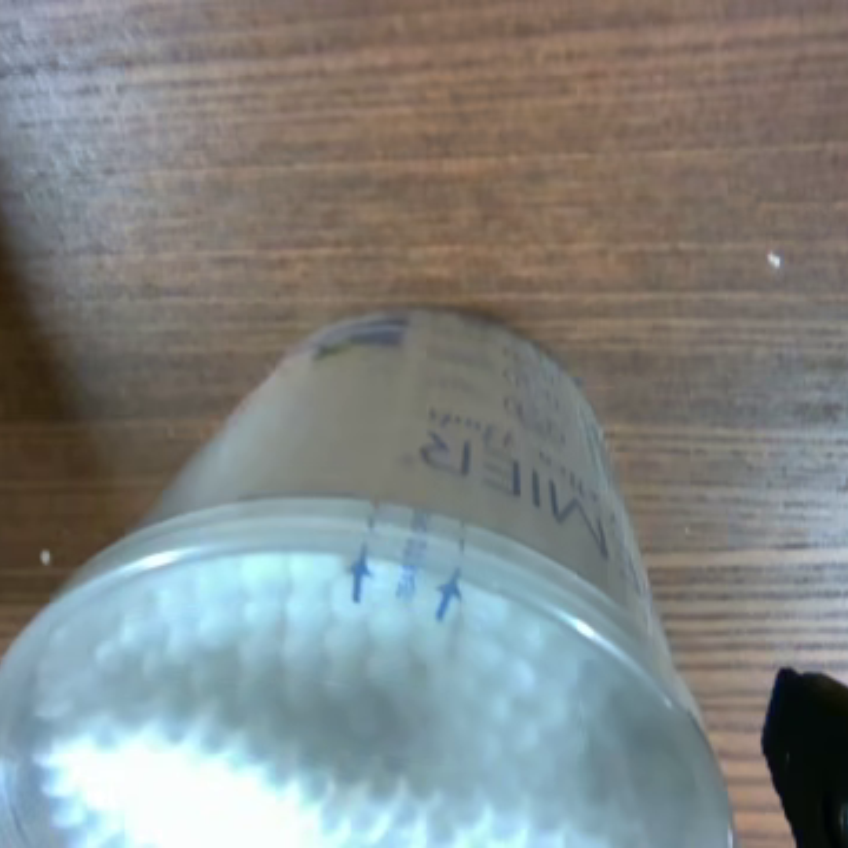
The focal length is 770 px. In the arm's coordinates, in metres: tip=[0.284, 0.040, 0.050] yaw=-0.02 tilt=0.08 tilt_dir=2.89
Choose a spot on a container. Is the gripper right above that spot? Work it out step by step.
Container: pixel (349, 663)
Where the gripper would land: (445, 472)
Gap right in the image ≈ -0.003 m
Gap up in the image ≈ 0.024 m (measured parallel to the ground, though from here the point appears below the landing spot)
Image right, in the arm's axes = (cos(yaw), sin(yaw)) = (cos(-0.02), sin(-0.02)) = (1.000, -0.020)
Image up, in the arm's axes = (-sin(yaw), cos(yaw)) = (0.020, 1.000)
Move = gap right · image right + gap up · image up = -0.003 · (1.000, -0.020) + 0.024 · (0.020, 1.000) = (-0.003, 0.024) m
New position = tip + move = (0.284, 0.040) + (-0.003, 0.024) = (0.281, 0.064) m
Distance to move = √((-0.003)² + 0.024²) = 0.024 m
Lined up (within 0.02 m)? 0.024 ≥ 0.02, so no
